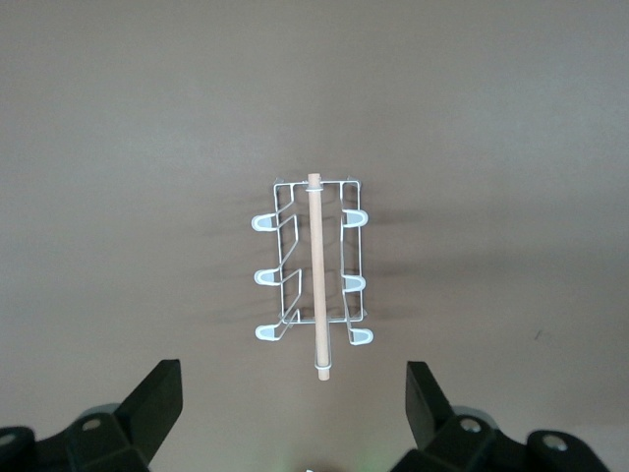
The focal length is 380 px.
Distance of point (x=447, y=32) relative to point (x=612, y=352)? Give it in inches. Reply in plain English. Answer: Between point (x=612, y=352) and point (x=447, y=32), the distance is 23.2in.
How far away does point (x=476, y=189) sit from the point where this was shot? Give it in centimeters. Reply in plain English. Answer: The estimated depth of point (x=476, y=189) from the camera is 59.8cm.
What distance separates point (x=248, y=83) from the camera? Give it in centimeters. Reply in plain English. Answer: From the lens, point (x=248, y=83) is about 57.8cm away.
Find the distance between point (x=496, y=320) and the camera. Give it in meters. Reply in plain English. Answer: The distance between the lens and point (x=496, y=320) is 0.633m.
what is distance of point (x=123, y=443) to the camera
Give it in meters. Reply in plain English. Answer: From the lens, point (x=123, y=443) is about 0.104m away.
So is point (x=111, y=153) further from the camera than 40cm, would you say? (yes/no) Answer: yes
